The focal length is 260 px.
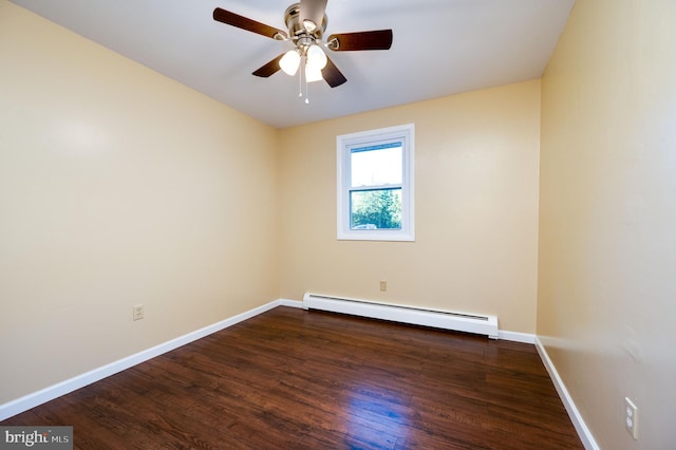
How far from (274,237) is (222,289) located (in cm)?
104

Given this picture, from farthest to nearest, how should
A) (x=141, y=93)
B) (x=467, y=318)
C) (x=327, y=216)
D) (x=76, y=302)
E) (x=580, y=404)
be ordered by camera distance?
1. (x=327, y=216)
2. (x=467, y=318)
3. (x=141, y=93)
4. (x=76, y=302)
5. (x=580, y=404)

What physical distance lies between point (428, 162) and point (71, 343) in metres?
3.43

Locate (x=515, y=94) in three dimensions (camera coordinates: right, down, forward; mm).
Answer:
(1718, -1259, 2486)

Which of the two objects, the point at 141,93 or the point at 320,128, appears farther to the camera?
the point at 320,128

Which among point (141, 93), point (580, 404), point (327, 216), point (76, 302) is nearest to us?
point (580, 404)

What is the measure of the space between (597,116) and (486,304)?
1939 mm

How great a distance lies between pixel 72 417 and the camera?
1.54 meters

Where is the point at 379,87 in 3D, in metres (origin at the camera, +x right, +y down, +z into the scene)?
(0.41, -1.37, 2.56)

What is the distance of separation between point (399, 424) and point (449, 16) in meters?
2.54

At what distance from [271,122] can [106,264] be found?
2415 mm

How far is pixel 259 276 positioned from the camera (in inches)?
135

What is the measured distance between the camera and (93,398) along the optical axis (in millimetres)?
1719

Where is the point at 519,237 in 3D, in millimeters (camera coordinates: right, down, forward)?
(1761, 118, 2504)

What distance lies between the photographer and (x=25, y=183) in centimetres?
160

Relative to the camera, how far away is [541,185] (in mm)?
2350

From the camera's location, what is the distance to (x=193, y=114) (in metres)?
2.60

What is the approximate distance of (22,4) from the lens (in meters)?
1.57

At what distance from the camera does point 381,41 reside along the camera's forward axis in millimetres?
1476

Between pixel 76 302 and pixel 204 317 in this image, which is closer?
pixel 76 302

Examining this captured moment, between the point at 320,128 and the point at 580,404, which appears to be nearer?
the point at 580,404

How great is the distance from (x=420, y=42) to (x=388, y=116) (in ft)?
3.75

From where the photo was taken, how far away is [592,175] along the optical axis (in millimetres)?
1335
